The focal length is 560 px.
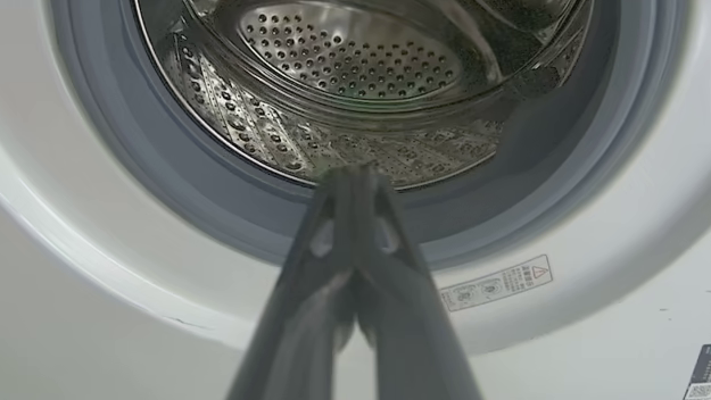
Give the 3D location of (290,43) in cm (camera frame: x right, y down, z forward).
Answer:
(-8.6, -20.4, 72.0)

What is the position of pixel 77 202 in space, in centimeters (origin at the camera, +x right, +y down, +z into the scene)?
(-19.4, 0.2, 39.4)

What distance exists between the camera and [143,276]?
427mm

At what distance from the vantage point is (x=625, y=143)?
329 mm

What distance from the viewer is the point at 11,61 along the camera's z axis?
0.333 metres

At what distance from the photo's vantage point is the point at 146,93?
1.232 feet

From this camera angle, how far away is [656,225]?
1.174ft

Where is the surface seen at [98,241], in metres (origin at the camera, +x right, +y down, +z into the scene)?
(-0.187, 0.030, 0.412)

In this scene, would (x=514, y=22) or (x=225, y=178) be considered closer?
(x=225, y=178)

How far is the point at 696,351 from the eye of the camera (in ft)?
1.339

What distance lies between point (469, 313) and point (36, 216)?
1.032 feet

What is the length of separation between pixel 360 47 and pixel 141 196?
414mm

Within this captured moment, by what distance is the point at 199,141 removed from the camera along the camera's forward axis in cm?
42.4

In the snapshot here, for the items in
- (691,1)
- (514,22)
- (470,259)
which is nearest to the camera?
(691,1)

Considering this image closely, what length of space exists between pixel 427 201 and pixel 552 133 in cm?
10.4

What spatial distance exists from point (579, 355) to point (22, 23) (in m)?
0.429

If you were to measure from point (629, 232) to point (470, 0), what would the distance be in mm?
397

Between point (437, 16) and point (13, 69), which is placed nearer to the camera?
point (13, 69)

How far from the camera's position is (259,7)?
2.276ft

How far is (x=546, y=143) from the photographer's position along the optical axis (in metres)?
0.363

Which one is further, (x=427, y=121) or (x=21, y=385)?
(x=427, y=121)

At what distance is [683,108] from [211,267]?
0.330m

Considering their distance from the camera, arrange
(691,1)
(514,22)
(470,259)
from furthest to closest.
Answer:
(514,22) > (470,259) > (691,1)
